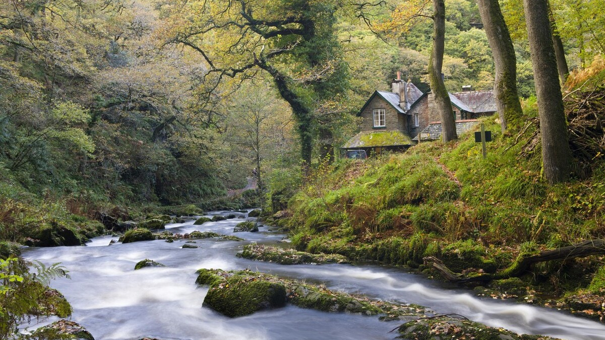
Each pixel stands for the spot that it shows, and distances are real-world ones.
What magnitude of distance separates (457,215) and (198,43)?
1802 cm

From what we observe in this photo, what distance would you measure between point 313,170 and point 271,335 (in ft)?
50.1

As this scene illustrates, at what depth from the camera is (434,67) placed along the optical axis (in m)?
17.9

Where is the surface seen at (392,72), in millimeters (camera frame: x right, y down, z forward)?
(9944, -10719, 51531)

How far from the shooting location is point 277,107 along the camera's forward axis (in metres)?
38.6

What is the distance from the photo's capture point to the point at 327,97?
84.8ft

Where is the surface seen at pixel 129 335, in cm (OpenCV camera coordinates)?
(-268, 256, 726)

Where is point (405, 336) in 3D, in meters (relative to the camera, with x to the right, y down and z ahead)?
(1.42, 2.28, 6.45)

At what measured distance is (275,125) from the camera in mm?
39469

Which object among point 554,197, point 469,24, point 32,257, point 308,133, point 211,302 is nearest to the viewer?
point 211,302

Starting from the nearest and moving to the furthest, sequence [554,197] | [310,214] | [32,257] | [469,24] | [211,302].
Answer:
[211,302], [554,197], [32,257], [310,214], [469,24]

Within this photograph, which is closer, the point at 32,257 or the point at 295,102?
the point at 32,257

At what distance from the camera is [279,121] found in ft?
124

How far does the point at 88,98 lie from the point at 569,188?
943 inches

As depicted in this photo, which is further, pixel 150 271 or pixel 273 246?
pixel 273 246

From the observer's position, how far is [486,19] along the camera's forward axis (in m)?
14.3

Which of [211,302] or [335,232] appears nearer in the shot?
[211,302]

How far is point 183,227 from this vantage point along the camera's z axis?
23422 mm

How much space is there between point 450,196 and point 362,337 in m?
6.76

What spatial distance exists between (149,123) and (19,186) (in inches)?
602

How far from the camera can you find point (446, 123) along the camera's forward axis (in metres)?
18.0

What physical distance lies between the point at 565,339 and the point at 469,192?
5914mm

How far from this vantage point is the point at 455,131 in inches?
719
